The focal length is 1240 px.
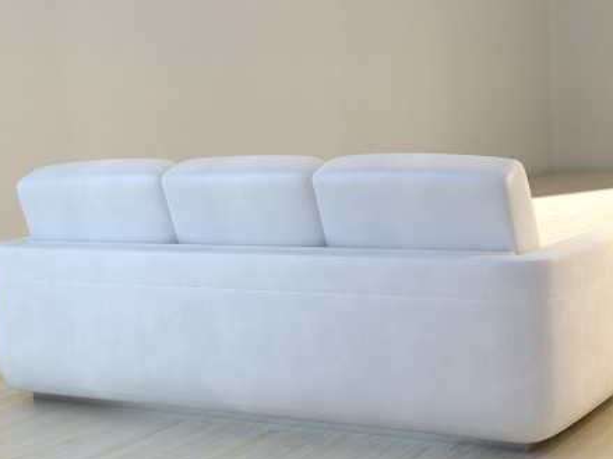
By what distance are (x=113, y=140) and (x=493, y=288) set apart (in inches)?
181

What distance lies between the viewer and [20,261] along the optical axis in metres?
4.32

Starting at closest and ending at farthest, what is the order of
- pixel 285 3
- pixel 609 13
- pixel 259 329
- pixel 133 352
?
pixel 259 329 < pixel 133 352 < pixel 285 3 < pixel 609 13

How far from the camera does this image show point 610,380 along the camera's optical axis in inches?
148

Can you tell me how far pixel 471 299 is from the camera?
11.3 feet

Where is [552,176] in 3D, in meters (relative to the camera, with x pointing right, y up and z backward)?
(2.70, 0.58, -13.50)

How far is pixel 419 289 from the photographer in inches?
138

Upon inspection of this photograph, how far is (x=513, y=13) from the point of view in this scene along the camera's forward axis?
13.0m

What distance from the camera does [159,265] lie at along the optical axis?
4.00 m

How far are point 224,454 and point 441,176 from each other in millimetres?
1045

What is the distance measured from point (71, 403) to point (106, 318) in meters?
0.45

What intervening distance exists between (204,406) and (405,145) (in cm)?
716

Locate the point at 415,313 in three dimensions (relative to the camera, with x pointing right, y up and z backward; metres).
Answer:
(0.31, -0.24, -3.53)

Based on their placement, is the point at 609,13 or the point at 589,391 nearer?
the point at 589,391

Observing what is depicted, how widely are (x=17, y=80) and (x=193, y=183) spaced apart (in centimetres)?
327

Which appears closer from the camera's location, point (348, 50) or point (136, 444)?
point (136, 444)

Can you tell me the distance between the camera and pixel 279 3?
30.1ft

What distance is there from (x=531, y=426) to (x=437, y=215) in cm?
65

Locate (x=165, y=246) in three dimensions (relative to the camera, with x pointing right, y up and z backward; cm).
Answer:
(-47, -6, -411)

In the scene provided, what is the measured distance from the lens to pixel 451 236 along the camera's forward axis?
3.58 metres

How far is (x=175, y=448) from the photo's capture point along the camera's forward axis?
3.77 meters

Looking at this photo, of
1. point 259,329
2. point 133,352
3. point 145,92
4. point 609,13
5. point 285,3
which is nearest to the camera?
point 259,329

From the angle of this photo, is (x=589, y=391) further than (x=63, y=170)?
No
